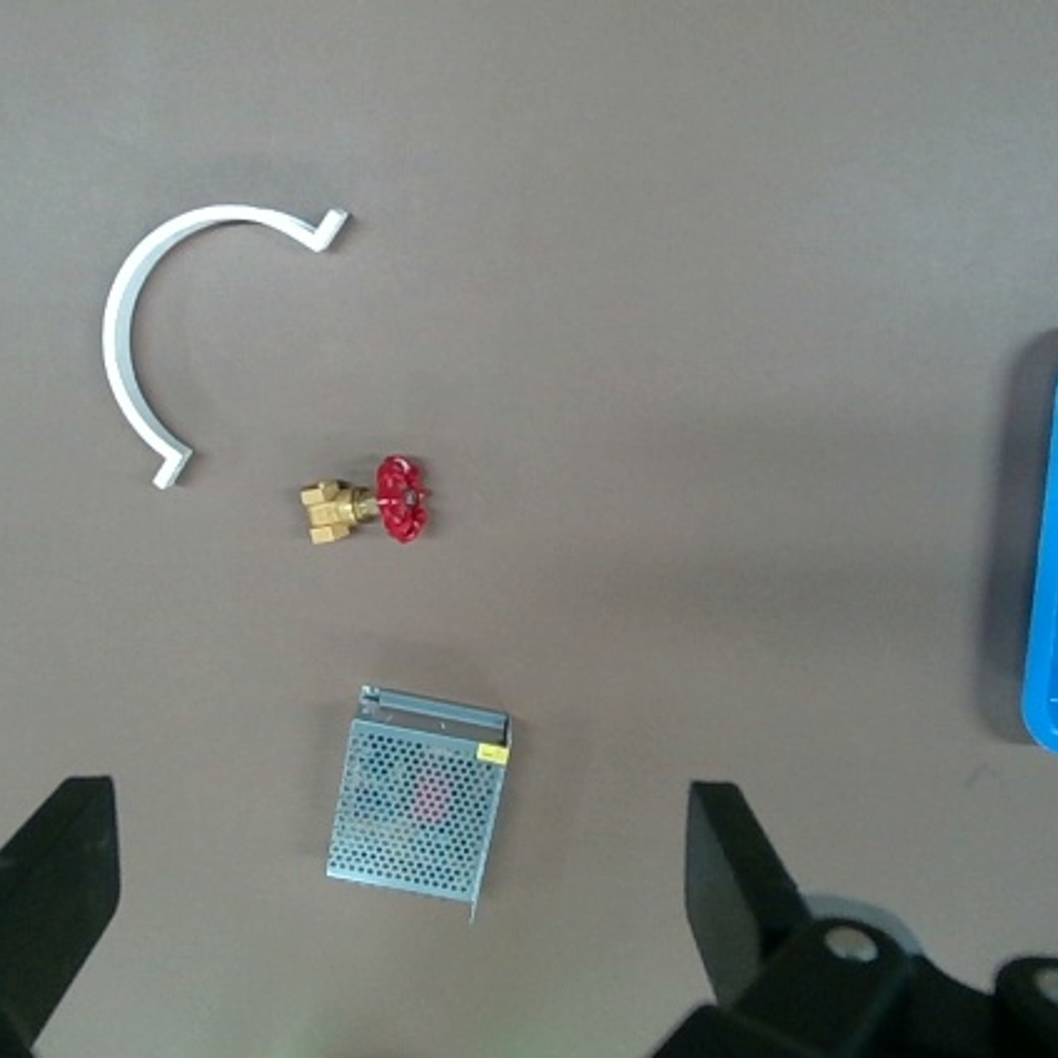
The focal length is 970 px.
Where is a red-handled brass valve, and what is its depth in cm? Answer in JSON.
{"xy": [340, 507], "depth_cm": 58.6}
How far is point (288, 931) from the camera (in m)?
0.663
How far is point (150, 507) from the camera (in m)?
0.615
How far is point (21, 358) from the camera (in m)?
0.601
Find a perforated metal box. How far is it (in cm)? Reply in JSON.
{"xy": [422, 764], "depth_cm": 60.2}
